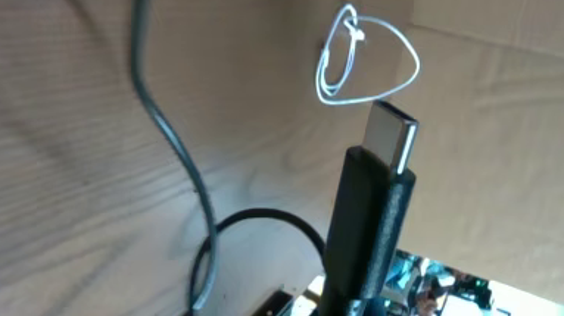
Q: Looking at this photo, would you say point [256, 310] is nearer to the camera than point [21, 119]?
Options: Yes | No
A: No
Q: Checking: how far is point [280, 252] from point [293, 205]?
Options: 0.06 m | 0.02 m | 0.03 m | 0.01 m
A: 0.06 m
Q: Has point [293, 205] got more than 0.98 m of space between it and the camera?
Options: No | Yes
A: No
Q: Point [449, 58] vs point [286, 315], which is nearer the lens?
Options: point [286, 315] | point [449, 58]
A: point [286, 315]
